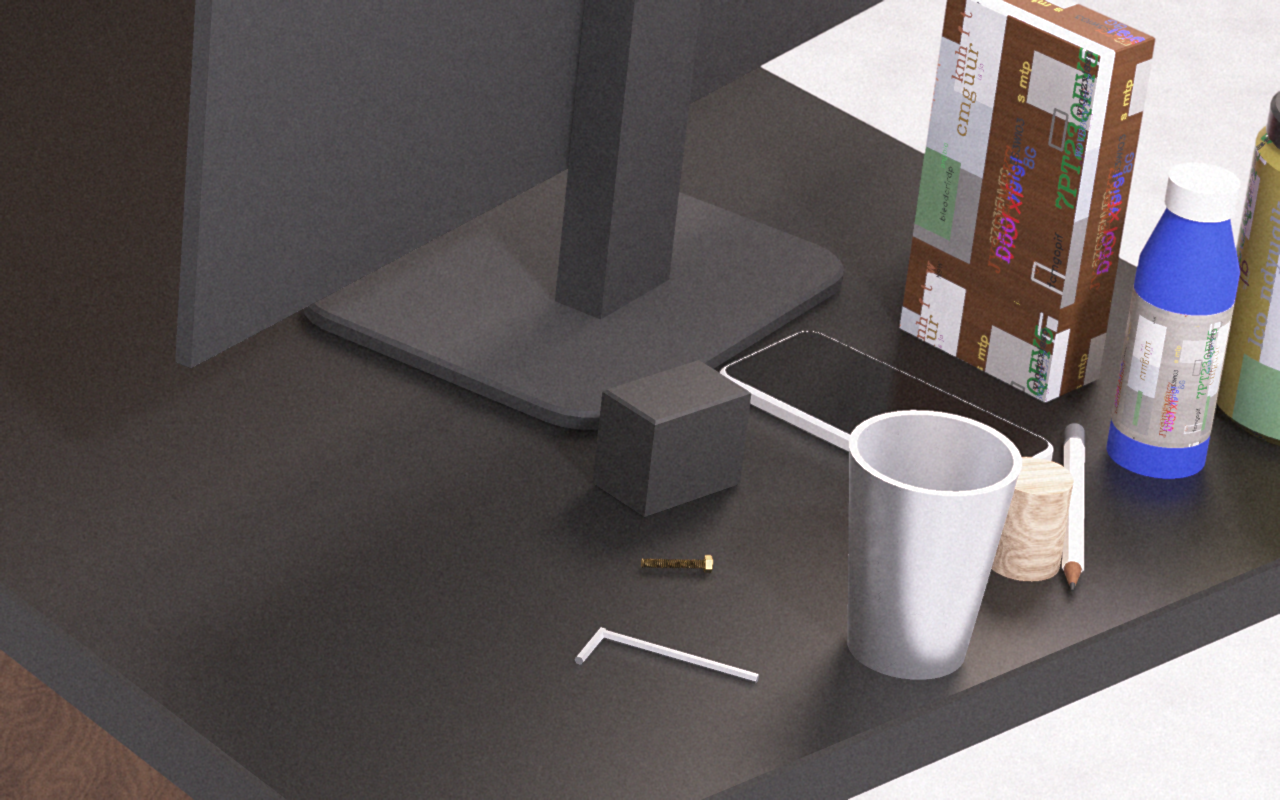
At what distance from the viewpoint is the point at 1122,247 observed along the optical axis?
3705 millimetres

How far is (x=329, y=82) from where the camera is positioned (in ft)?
5.751

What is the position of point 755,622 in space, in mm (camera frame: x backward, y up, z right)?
(-1756, -89, 46)

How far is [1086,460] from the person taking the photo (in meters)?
1.904

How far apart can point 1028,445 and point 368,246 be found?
11.82 inches

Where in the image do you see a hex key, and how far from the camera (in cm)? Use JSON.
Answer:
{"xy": [664, 653], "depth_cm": 172.4}

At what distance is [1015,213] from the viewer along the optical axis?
75.87 inches

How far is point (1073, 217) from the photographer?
1.904 meters

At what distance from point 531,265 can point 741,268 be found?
0.097m

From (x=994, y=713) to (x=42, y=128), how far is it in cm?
60.5

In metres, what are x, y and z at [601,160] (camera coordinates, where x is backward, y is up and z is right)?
(-1.922, 0.105, -0.017)

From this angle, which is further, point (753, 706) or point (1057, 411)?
point (1057, 411)

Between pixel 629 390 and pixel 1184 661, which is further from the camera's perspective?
pixel 1184 661

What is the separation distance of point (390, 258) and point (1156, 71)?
2293 mm

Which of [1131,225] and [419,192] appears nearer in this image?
[419,192]

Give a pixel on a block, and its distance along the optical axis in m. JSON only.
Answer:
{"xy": [671, 438], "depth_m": 1.810}

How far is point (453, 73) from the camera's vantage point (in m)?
1.830

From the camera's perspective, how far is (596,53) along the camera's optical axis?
1.903m

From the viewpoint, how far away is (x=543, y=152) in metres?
1.915
